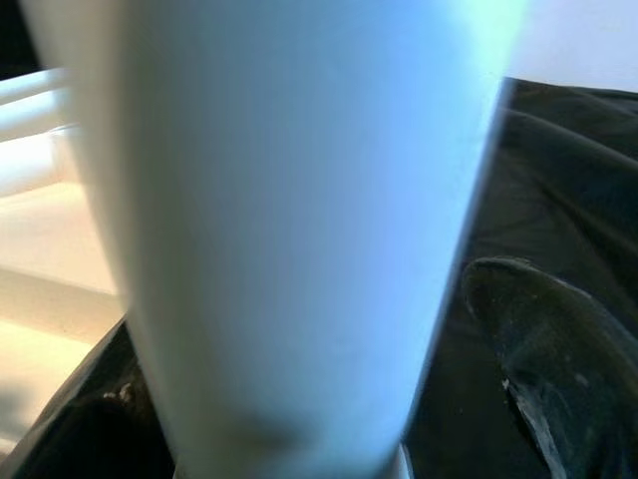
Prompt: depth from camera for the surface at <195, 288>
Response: The surface at <195, 288> sits about 6.7 cm away.

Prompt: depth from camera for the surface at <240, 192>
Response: The surface at <240, 192> sits about 6.4 cm away.

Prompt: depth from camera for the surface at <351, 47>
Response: The surface at <351, 47> sits about 6.9 cm away.

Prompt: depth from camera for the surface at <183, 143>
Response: The surface at <183, 143> sits about 6.2 cm away.

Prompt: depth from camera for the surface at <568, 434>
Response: The surface at <568, 434> sits about 6.5 cm away.

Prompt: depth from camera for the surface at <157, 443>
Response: The surface at <157, 443> sits about 6.6 cm away.

